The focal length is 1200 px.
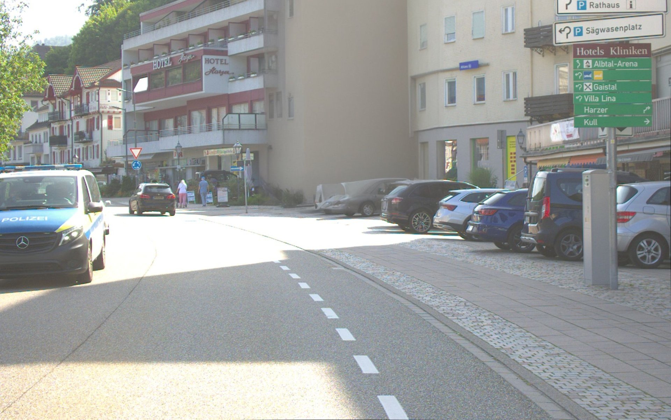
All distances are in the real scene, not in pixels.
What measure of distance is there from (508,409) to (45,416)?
319 centimetres

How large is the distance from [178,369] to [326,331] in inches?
116

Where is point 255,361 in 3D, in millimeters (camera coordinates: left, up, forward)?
(689, -1371, 10656)

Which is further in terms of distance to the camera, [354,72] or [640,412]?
[354,72]

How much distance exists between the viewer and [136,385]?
9.23m

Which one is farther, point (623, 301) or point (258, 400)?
point (623, 301)

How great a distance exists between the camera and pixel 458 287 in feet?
60.2

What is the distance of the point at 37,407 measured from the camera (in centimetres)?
833

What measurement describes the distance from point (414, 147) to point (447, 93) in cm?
448

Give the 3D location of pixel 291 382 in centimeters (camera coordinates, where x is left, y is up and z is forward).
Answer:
(33, -138, 943)

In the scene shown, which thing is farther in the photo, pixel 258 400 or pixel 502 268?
pixel 502 268

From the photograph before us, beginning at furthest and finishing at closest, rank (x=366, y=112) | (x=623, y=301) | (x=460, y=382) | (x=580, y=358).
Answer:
(x=366, y=112)
(x=623, y=301)
(x=580, y=358)
(x=460, y=382)

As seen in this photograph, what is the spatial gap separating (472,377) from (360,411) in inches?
69.6

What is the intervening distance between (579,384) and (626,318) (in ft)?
14.8

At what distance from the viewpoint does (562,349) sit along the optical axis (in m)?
11.4

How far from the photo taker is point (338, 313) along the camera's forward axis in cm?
1465

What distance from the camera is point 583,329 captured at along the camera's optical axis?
41.9 feet

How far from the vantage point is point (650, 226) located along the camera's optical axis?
21021 mm

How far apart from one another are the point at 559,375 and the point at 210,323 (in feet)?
15.4

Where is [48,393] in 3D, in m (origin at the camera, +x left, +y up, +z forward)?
(2.12, -1.38, 8.89)

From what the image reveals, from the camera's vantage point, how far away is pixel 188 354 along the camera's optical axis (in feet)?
36.1

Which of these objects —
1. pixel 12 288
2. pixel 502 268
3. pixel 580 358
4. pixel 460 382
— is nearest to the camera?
pixel 460 382

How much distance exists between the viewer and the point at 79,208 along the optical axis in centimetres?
1962
